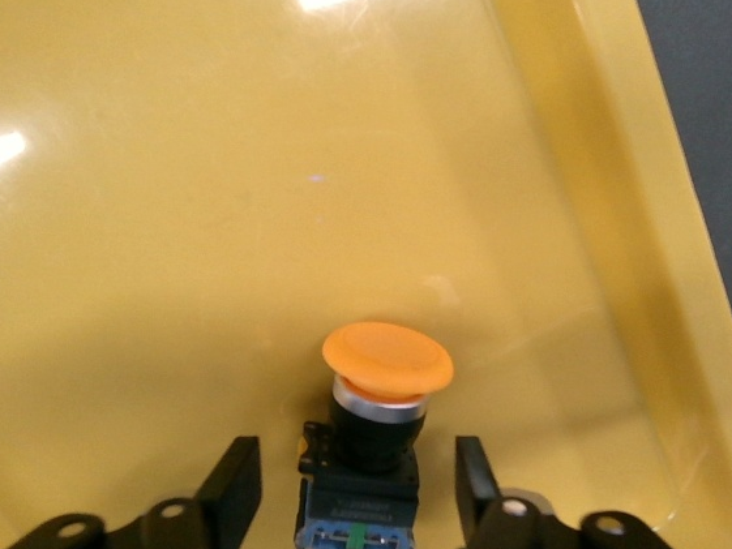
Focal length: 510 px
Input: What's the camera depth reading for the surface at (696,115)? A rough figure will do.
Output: Close to 16 cm.
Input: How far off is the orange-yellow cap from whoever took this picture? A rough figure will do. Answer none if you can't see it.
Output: Somewhere near 14 cm.
